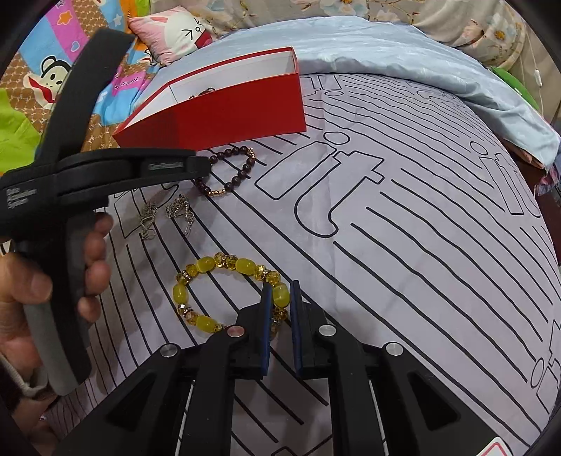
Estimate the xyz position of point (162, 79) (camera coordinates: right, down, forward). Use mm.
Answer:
(-332, -437, 420)

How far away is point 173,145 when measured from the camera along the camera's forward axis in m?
0.211

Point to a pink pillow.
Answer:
(175, 31)

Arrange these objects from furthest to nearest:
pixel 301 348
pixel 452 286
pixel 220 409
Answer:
pixel 452 286 > pixel 301 348 > pixel 220 409

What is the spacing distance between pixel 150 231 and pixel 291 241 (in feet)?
0.436

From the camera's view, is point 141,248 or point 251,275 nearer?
point 251,275

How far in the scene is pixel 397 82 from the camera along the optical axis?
25.6 cm

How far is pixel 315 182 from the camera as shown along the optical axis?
0.166 metres

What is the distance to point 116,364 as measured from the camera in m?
0.114

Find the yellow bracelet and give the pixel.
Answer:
(210, 263)

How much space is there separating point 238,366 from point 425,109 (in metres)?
0.328

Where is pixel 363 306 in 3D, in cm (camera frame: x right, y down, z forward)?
(4.7, 4.0, 11.5)

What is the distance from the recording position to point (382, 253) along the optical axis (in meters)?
0.128

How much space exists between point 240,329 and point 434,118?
30.0 centimetres

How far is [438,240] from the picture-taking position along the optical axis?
0.122m

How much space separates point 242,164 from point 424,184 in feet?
0.532

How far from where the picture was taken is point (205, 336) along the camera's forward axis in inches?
4.79

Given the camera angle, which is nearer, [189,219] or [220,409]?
[220,409]

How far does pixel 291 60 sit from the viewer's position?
26.3cm
